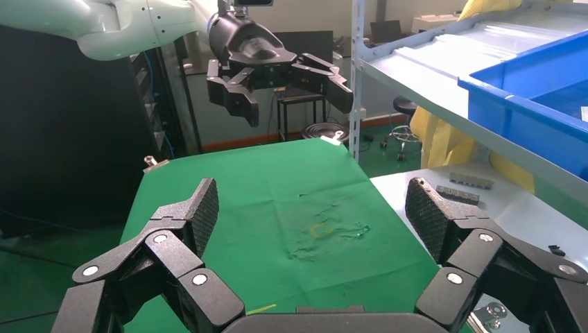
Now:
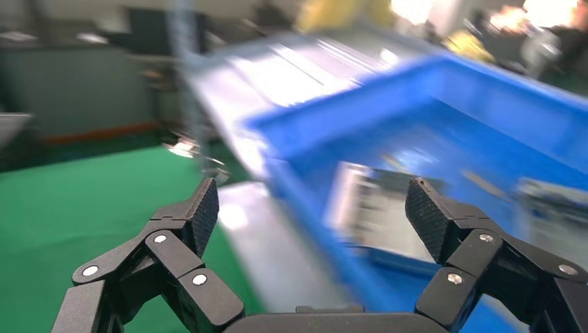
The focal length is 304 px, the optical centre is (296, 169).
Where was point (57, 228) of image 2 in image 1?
[247, 193]
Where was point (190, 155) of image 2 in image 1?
[341, 144]
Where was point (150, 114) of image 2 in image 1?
[274, 126]
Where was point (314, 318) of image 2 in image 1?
on the gripper
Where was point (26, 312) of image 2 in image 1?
[239, 248]
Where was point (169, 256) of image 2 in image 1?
on the gripper
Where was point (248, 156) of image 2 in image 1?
[454, 111]
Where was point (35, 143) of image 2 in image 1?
[188, 150]
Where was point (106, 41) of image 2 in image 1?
hidden
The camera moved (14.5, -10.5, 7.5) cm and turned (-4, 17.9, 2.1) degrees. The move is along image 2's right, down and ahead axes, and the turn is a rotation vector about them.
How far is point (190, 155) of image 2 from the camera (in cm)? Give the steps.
Match in image 1: (341, 144)
Lens distortion: small
With the camera's turn undone = (341, 144) rotated by (4, -17.9, -2.1) degrees = (244, 122)
Parallax in x = 244 - 190 = 54 px
Pixels from centre = 244 - 296 = -52 px
Depth = (focal length * move right - pixels from centre * move ahead) / parallax = (304 * 14.5 - (-52) * 7.5) / 54 = (4408 - (-390)) / 54 = 4798 / 54 = 88.9 cm
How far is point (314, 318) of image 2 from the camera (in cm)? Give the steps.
Match in image 1: it moves with the camera, so can't triangulate
Depth ~ 6.9 cm
